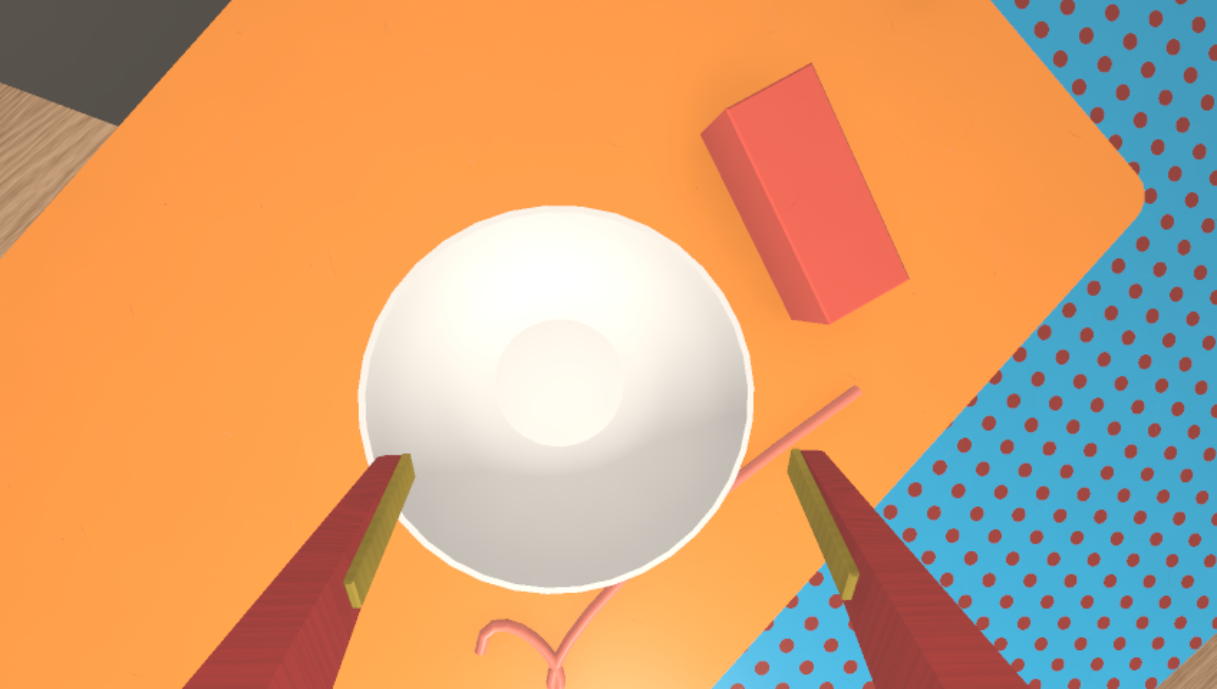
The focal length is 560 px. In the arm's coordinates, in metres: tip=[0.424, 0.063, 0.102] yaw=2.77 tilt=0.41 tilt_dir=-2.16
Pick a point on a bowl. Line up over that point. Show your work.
Bowl: at (558, 398)
Spot straight below the gripper: (571, 366)
Error right in the image: about -0.007 m
Error up in the image: about -0.018 m
Image right, in the arm's axes = (cos(yaw), sin(yaw)) = (cos(2.77), sin(2.77)) = (-0.932, 0.363)
Image up, in the arm's axes = (-sin(yaw), cos(yaw)) = (-0.363, -0.932)
Move = error right * image right + error up * image up = -0.007 * (-0.932, 0.363) + (-0.018) * (-0.363, -0.932) = (0.013, 0.014) m
Target = tip + move = (0.424, 0.063) + (0.013, 0.014) = (0.437, 0.077) m
Distance to move = sqrt(0.013^2 + 0.014^2) = 0.019 m
Lined up before the move (within 0.02 m)? 0.019 < 0.02, so yes
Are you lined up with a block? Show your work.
Block: at (804, 200)
Spot straight below the gripper: (571, 366)
Error right in the image: about 0.113 m
Error up in the image: about 0.085 m
Image right, in the arm's axes = (cos(yaw), sin(yaw)) = (cos(2.77), sin(2.77)) = (-0.932, 0.363)
Image up, in the arm's axes = (-sin(yaw), cos(yaw)) = (-0.363, -0.932)
Move = error right * image right + error up * image up = 0.113 * (-0.932, 0.363) + 0.085 * (-0.363, -0.932) = (-0.136, -0.038) m
Target = tip + move = (0.424, 0.063) + (-0.136, -0.038) = (0.288, 0.025) m
Distance to move = sqrt((-0.136)^2 + (-0.038)^2) = 0.141 m
Lined up (within 0.02 m)? 0.141 >= 0.02, so no
